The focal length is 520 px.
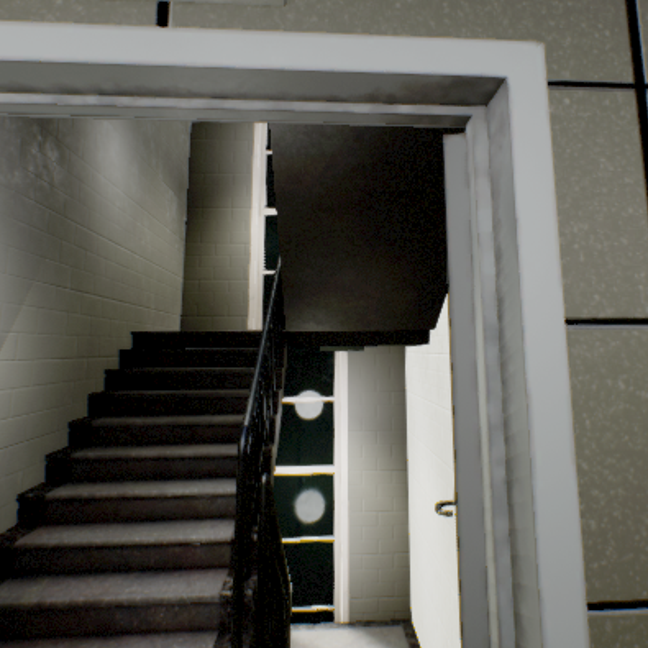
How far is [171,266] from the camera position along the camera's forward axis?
261 inches

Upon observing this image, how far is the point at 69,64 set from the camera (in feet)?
3.19

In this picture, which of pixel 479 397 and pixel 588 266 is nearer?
pixel 588 266

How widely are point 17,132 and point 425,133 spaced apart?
2521 millimetres

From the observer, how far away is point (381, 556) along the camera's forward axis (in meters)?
7.08

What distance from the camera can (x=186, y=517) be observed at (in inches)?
139

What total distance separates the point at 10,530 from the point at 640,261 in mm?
3677

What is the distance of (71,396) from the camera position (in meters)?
4.14

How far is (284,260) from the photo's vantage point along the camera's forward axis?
4.37 metres

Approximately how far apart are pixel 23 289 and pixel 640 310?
345cm

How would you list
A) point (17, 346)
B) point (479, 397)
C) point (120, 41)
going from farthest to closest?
point (17, 346) > point (479, 397) > point (120, 41)

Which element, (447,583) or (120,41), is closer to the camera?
(120,41)

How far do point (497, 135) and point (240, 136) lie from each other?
6848mm

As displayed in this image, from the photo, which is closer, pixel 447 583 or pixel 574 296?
pixel 574 296

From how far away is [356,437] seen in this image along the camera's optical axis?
7144 millimetres

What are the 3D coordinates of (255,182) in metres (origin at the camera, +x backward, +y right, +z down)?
(-7.25, -0.96, -2.01)

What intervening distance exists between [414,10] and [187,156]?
264 inches

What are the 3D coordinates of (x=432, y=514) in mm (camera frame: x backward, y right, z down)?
(-5653, 1134, 1914)

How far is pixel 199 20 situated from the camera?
102cm

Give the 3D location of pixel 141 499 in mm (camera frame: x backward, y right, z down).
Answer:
(-3542, -1121, 1061)

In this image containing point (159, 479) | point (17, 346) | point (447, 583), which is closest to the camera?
point (17, 346)

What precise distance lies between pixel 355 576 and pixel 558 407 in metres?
6.81

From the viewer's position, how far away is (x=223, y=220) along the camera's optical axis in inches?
285
